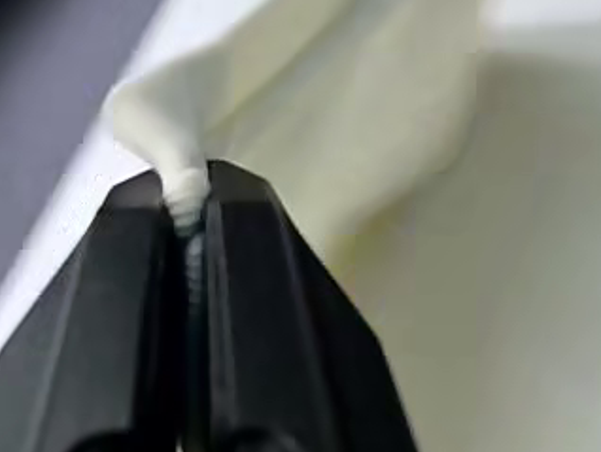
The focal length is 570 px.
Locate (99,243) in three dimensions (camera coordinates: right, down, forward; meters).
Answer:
(-0.024, 0.002, 0.066)

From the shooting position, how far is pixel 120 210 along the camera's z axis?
0.231 feet

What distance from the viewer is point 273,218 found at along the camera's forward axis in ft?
0.233

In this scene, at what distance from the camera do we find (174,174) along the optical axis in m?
0.080

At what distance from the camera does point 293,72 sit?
4.63 inches

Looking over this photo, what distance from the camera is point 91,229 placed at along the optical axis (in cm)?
6.7

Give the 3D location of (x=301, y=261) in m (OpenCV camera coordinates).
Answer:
(0.000, 0.004, 0.068)

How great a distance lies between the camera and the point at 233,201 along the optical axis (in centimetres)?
7.3

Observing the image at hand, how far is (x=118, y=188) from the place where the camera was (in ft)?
0.253

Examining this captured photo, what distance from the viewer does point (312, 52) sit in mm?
120
